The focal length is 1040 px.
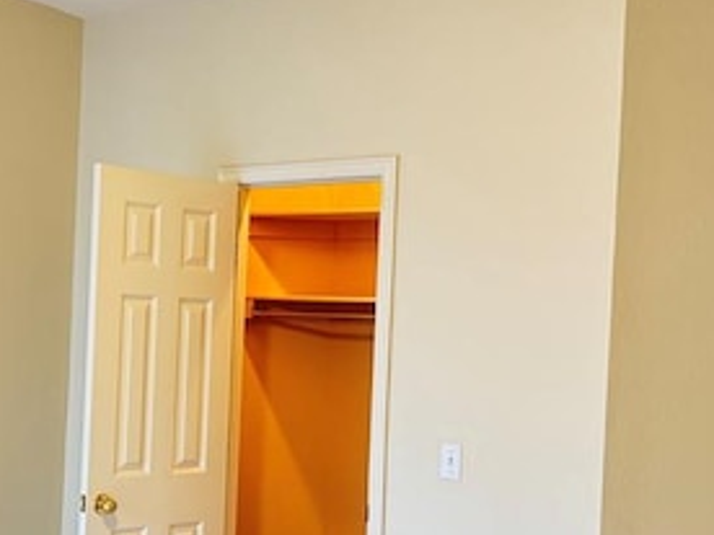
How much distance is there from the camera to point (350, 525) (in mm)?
4744

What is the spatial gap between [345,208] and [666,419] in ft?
5.92

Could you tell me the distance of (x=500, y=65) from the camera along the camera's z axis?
3414 millimetres

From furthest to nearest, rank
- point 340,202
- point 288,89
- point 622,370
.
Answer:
point 340,202 → point 288,89 → point 622,370

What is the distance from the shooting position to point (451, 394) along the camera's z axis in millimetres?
3401

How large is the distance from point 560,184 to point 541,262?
239 millimetres

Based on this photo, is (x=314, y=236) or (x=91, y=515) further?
(x=314, y=236)

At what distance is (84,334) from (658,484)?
7.39 ft

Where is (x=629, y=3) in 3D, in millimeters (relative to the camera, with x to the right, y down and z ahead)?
(776, -764, 3236)

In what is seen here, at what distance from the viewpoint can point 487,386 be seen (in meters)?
3.35

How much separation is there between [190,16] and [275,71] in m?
0.48

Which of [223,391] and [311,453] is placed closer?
[223,391]

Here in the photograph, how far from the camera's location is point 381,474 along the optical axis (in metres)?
3.48

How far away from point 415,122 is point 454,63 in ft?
0.73

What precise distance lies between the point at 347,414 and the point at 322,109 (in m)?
1.61

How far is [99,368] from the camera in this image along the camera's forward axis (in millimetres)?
3376

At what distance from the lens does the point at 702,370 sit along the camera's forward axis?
3.25m

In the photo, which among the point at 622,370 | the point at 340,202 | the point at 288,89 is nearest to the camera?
the point at 622,370

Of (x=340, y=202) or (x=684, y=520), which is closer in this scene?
(x=684, y=520)

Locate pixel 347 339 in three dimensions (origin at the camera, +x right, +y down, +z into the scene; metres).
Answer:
(-0.05, 0.33, 4.77)

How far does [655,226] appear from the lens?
3238mm

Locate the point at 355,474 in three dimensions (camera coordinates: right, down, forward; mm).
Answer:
(-12, 945, 4755)

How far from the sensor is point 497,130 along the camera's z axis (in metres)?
3.40
